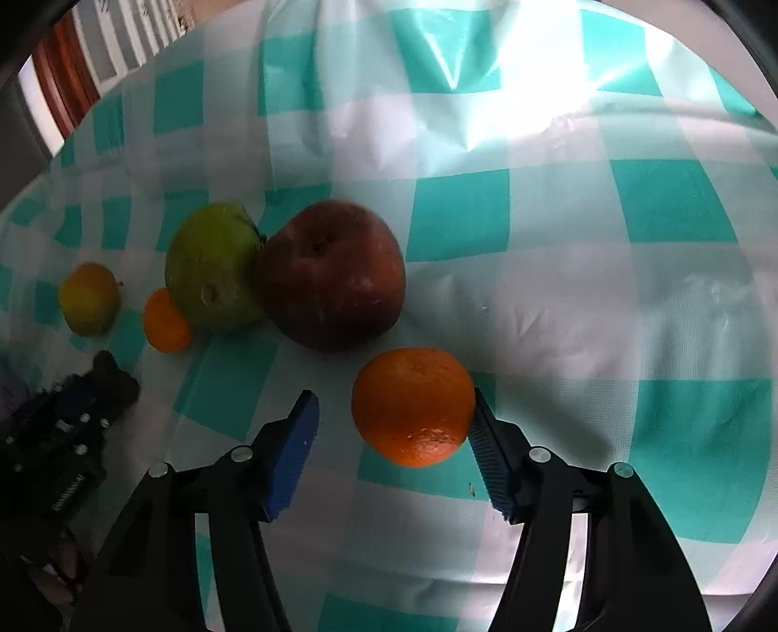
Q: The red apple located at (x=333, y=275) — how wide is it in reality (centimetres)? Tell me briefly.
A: About 6.0 cm across.
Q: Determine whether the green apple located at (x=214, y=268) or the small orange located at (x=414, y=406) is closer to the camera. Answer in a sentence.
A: The nearer one is the small orange.
